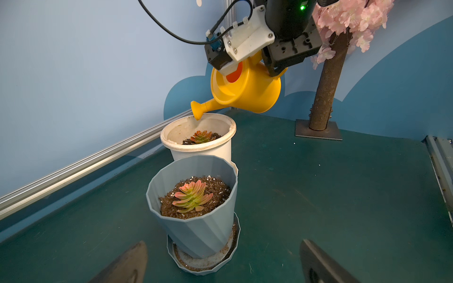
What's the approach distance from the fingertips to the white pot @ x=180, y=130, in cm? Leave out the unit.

31.0

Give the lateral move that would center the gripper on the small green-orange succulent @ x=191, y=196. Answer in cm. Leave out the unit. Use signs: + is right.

-5.0

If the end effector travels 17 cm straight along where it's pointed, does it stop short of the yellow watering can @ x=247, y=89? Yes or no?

Yes.

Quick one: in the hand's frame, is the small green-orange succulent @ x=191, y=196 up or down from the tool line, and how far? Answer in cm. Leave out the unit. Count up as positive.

-8.0

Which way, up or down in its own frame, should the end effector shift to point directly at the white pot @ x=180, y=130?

down

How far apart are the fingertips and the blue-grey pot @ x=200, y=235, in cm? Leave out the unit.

11.9

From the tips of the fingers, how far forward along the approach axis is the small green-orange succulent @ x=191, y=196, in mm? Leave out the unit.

130

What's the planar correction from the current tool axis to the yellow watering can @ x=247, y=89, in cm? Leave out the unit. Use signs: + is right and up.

[4.1, 5.5]

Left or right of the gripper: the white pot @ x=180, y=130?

left

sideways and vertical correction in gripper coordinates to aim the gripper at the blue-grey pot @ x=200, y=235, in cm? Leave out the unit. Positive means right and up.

[-2.9, -9.0]

